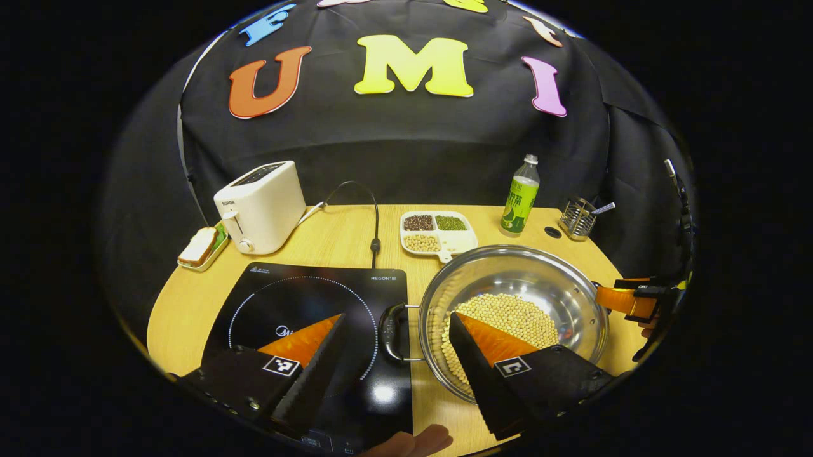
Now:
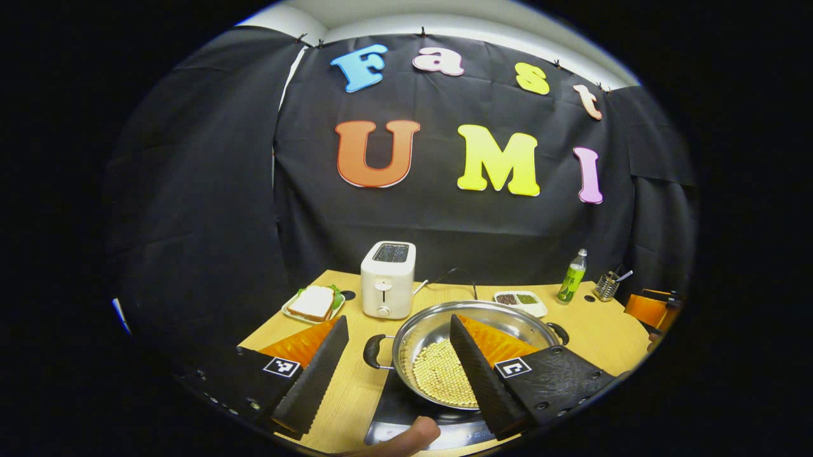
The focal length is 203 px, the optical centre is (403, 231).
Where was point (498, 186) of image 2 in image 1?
[411, 87]
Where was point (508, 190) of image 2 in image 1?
[426, 90]
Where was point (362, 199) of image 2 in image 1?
[253, 130]
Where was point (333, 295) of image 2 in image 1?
[215, 235]
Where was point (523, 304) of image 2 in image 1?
[442, 230]
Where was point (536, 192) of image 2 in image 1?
[468, 92]
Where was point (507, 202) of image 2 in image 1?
[427, 105]
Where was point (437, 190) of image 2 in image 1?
[332, 102]
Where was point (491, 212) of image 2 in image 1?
[404, 117]
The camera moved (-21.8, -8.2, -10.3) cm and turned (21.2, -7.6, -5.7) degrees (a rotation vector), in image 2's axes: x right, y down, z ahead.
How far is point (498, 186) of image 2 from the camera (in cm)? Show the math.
Same point in image 1: (411, 87)
Lens distortion: too large to triangulate
Depth by eye: about 65.2 cm
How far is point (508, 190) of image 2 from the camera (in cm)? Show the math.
Same point in image 1: (426, 90)
Lens distortion: too large to triangulate
Depth by eye: about 64.6 cm
